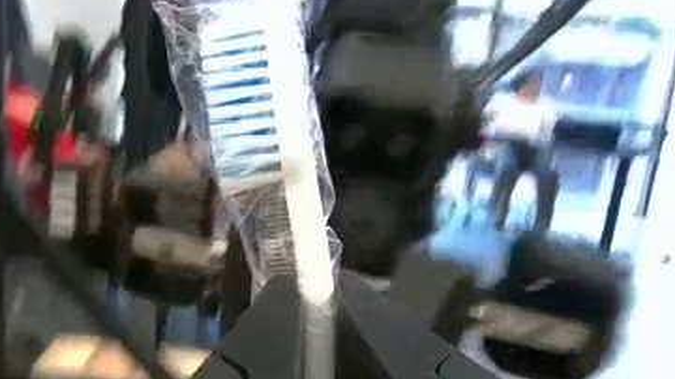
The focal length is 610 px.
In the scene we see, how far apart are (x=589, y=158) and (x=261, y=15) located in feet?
15.318

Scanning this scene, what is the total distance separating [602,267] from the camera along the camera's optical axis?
21.6 centimetres

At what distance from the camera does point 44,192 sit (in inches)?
63.53

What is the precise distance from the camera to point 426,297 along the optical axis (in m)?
0.202

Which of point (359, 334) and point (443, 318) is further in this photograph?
point (443, 318)

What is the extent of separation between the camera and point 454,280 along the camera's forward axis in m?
0.205

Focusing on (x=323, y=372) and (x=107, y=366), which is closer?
(x=323, y=372)

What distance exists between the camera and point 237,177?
0.352 feet

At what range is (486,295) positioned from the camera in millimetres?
215

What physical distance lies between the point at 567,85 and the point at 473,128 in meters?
4.765

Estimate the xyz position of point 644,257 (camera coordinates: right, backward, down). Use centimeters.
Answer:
(198.5, -422.1, 45.1)

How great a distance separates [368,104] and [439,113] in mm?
24

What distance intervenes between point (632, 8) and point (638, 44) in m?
0.251

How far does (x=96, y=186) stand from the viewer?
1.601 meters

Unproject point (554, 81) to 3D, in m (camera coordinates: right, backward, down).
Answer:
(1.550, -4.649, -0.780)

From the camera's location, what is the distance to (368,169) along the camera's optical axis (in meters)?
0.232

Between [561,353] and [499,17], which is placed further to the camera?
[499,17]

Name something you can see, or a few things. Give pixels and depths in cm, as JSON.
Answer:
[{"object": "wrapped toothbrush", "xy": [255, 115], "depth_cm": 10.5}]
